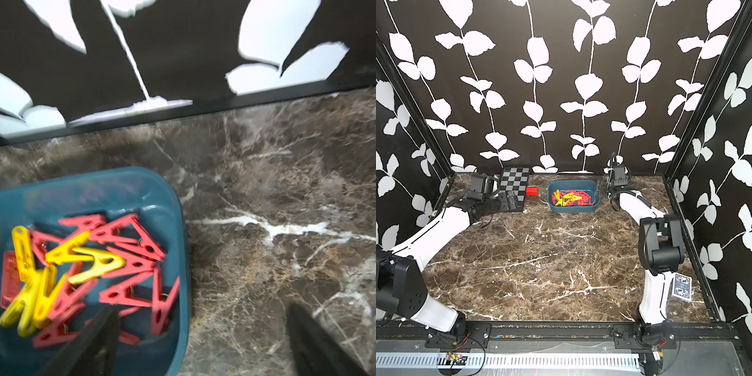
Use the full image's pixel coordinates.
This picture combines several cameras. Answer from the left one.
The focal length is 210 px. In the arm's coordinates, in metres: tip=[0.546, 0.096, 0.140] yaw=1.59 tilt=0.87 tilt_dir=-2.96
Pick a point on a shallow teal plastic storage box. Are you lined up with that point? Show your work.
Shallow teal plastic storage box: pixel (111, 188)
Where the gripper would land if lowered straight down: (224, 299)
Gap right in the picture ≈ -0.109 m
Gap up in the picture ≈ 0.096 m
Picture right, in the arm's axes = (cos(yaw), sin(yaw)) = (cos(1.59), sin(1.59)) = (-0.019, 1.000)
Picture up, in the arm's axes = (-sin(yaw), cos(yaw)) = (-1.000, -0.019)
Move = gap right * picture right + gap up * picture up = -0.109 * (-0.019, 1.000) + 0.096 * (-1.000, -0.019) = (-0.094, -0.111) m
Target = tip + move = (0.546, 0.096) + (-0.094, -0.111) = (0.452, -0.015) m
Distance to move = sqrt((-0.094)^2 + (-0.111)^2) = 0.145 m
Lined up (within 0.02 m)? 0.145 >= 0.02, so no
